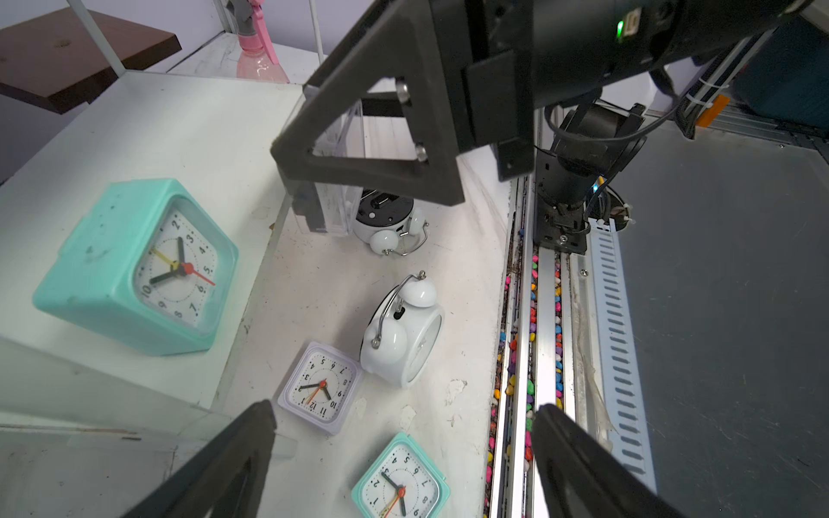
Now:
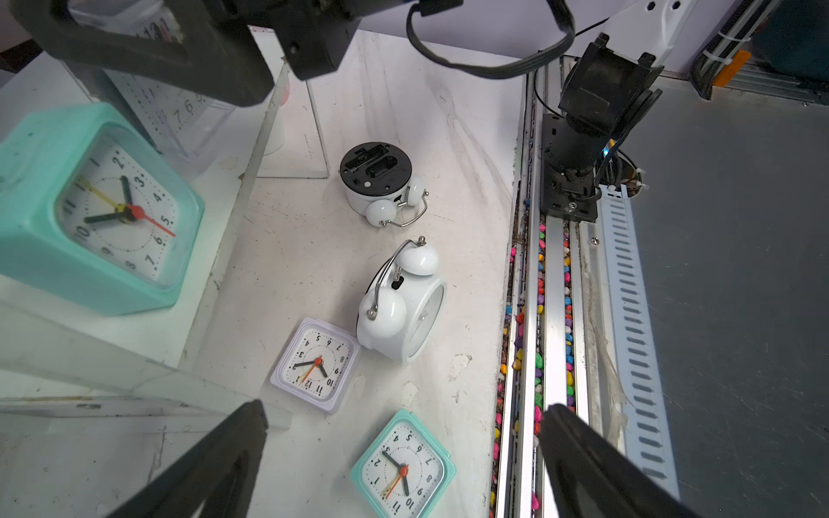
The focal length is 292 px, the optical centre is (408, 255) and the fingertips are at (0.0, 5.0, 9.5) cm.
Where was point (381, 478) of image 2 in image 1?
[380, 499]
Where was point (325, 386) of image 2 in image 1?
[328, 408]
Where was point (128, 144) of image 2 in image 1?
[185, 210]
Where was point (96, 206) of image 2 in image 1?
[157, 266]
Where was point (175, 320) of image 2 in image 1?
[209, 362]
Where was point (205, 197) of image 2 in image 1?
[239, 245]
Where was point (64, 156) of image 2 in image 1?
[142, 228]
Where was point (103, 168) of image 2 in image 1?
[165, 231]
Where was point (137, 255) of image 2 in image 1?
[184, 304]
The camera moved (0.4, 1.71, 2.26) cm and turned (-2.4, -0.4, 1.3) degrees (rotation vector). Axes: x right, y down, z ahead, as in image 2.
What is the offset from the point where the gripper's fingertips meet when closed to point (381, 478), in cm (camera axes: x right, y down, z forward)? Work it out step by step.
Same point in image 1: (380, 499)
Lens distortion: small
Without the rotation = (380, 499) rotated by (2.4, 0.4, -1.3) degrees = (388, 479)
Parallax in x = 388 - 381 = 7 px, too small to triangulate
Depth ≈ 22.3 cm
Right of the camera ≈ -2.0 cm
Down from the camera ≈ 16.0 cm
From the fingertips = (right, down, depth) - fingertips = (-2.0, 16.0, 22.3) - (0.0, 5.0, 9.5) = (-2.0, 11.0, 12.8) cm
Is that point where the fingertips would close? no
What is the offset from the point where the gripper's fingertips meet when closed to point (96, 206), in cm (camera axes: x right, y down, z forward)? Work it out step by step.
Same point in image 1: (157, 266)
Lens distortion: small
Without the rotation = (157, 266) rotated by (2.4, 0.4, -1.3) degrees = (161, 259)
Parallax in x = 161 - 96 = 65 px
Pixels from centre = 161 - 408 = -247 px
Depth = (focal length * move right - pixels from centre * move ahead) / parallax = (292 * 0.4 - (-247) * 2.26) / 65 = (116.8 - (-558.22)) / 65 = 675.02 / 65 = 10.4 cm
Right of the camera ≈ -11.2 cm
Down from the camera ≈ -1.6 cm
From the fingertips = (right, down, depth) - fingertips = (-11.2, -1.6, 10.4) - (0.0, 5.0, 9.5) = (-11.2, -6.6, 0.9) cm
Is that point where the fingertips would close? no
